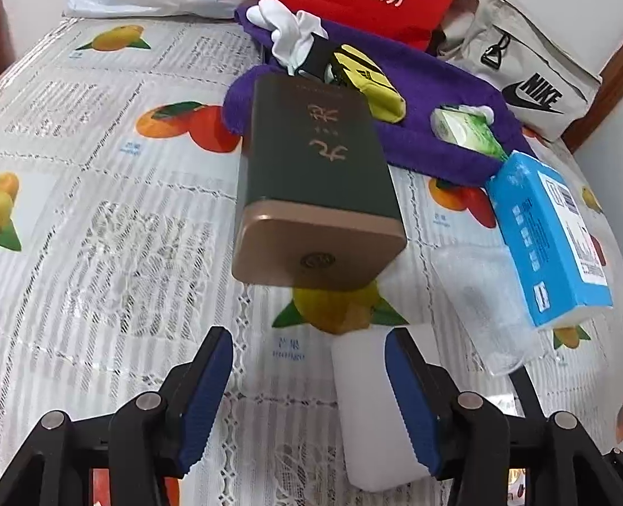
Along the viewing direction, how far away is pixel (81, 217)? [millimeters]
roughly 173 mm
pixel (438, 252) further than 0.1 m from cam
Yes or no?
yes
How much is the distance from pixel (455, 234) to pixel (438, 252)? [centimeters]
roughly 3 cm
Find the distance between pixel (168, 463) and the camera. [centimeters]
roughly 6 cm
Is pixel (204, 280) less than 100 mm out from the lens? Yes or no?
no
